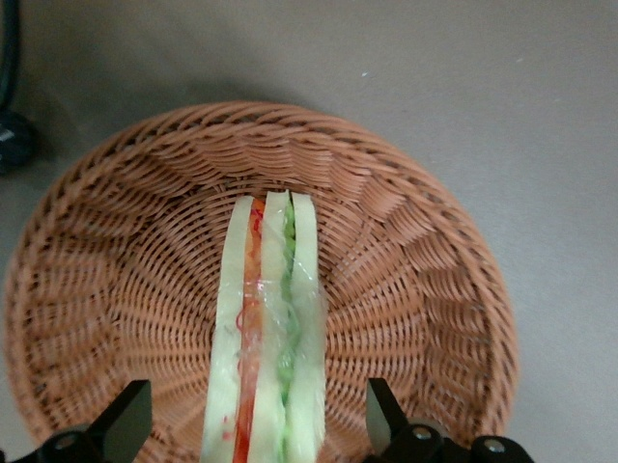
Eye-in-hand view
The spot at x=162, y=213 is 1.6 centimeters above the table.
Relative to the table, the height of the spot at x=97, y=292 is 3.0 centimeters.
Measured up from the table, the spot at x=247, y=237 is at 4.9 centimeters.
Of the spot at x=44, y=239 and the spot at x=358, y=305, the spot at x=358, y=305 is lower.
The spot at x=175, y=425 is 2.7 centimeters above the table.
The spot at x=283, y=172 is 2.2 centimeters above the table.
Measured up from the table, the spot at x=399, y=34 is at 0.0 centimeters.
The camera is 24.8 centimeters above the table.
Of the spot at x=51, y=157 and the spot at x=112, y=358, the spot at x=51, y=157 is lower.
